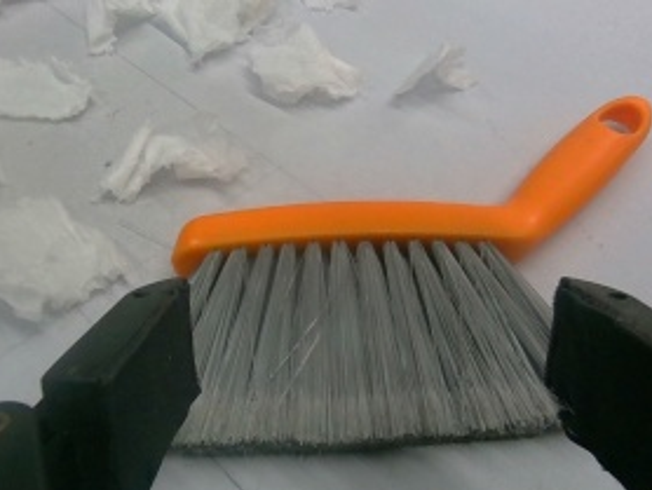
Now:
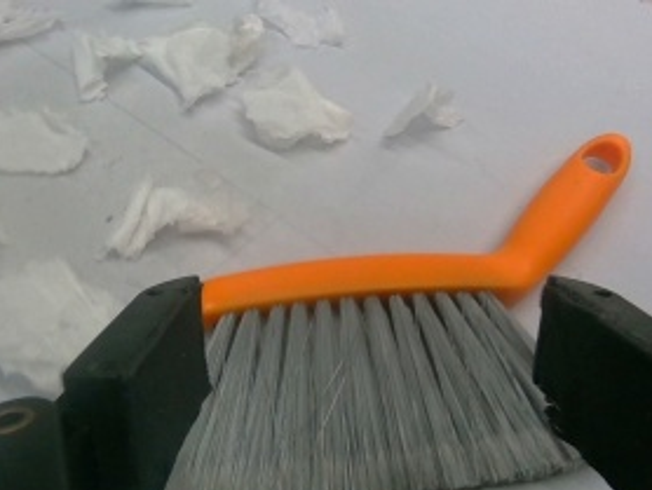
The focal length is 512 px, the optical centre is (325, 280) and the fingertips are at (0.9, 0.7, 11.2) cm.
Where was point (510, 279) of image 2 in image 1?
[514, 231]
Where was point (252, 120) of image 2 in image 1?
[257, 74]
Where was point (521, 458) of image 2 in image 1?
[513, 409]
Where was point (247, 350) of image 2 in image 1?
[232, 286]
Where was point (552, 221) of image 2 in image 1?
[563, 176]
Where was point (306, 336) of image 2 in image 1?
[293, 276]
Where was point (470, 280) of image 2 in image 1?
[470, 229]
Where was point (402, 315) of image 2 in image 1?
[395, 261]
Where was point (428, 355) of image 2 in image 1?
[420, 300]
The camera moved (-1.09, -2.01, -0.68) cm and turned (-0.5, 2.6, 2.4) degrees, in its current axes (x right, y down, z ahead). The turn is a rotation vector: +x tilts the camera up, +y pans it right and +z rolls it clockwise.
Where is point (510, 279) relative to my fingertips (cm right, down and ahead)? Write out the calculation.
Match in image 1: (514, 231)
Lens distortion: small
With the camera's turn undone = (514, 231) rotated by (0.5, -2.6, -2.4) degrees = (486, 220)
Shift in y = 220 - 279 = -59 px
Pixels from centre = 220 - 280 = -60 px
Depth = (focal length · move down - pixels from centre · move ahead) / shift = (512 · (-2.01) - (-60) · (-0.68)) / (-59) = (-1029.12 - 40.8) / (-59) = -1069.92 / (-59) = 18.1 cm
Right of the camera = (x - centre x) · depth / focal length = (510 - 325) · 18.1 / 512 = 6.5 cm
Down from the camera = (y - centre y) · depth / focal length = (279 - 280) · 18.1 / 512 = 0.0 cm
Offset = (right, down, depth) - fingertips = (6.5, 0.0, 18.1) - (0.9, 0.7, 11.2) = (5.6, -0.7, 6.9) cm
Between the fingers? no
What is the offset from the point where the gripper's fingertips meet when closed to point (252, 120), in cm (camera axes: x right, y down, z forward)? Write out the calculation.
Match in image 1: (257, 74)
Lens distortion: small
With the camera's turn undone = (257, 74) rotated by (0.5, -2.6, -2.4) degrees = (224, 71)
Shift in y = 71 - 120 = -49 px
Pixels from centre = 71 - 280 = -209 px
Depth = (focal length · move down - pixels from centre · move ahead) / shift = (512 · (-2.01) - (-209) · (-0.68)) / (-49) = (-1029.12 - 142.12) / (-49) = -1171.24 / (-49) = 23.9 cm
Right of the camera = (x - centre x) · depth / focal length = (252 - 325) · 23.9 / 512 = -3.4 cm
Down from the camera = (y - centre y) · depth / focal length = (120 - 280) · 23.9 / 512 = -7.5 cm
Offset = (right, down, depth) - fingertips = (-3.4, -7.5, 23.9) - (0.9, 0.7, 11.2) = (-4.3, -8.2, 12.7) cm
Between the fingers? no
